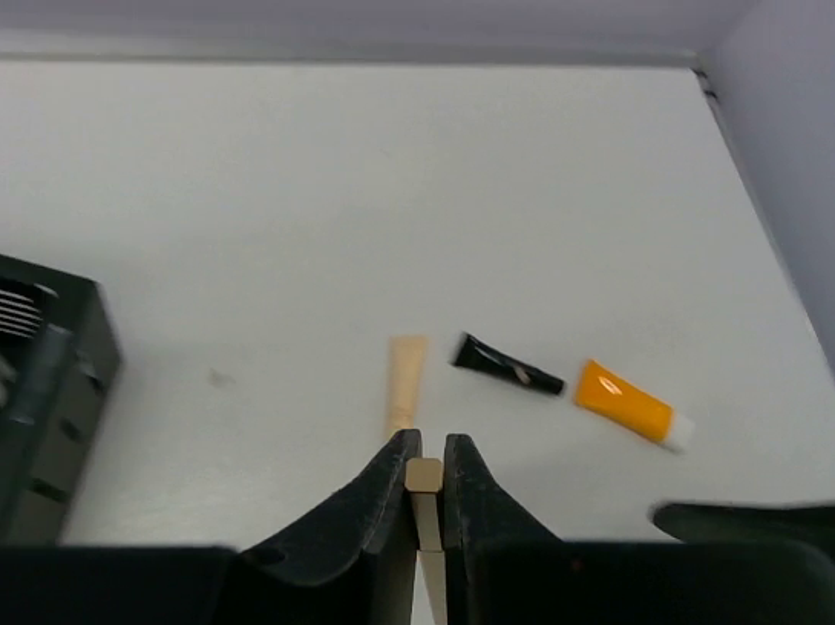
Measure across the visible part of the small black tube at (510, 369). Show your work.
True span ≈ 9.5 cm
Endpoints: (458, 348), (562, 390)
Span in pixels = √((562 - 458)² + (390 - 348)²) = 112 px
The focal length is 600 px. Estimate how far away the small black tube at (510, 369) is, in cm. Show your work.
Distance from the camera = focal length × true span / span in pixels = 600 × 9.5 / 112 = 50.9 cm
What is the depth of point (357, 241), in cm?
48.0
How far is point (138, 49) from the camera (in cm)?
45.9
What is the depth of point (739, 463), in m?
0.574
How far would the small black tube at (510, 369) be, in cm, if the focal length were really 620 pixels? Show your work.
Distance from the camera = focal length × true span / span in pixels = 620 × 9.5 / 112 = 52.6 cm
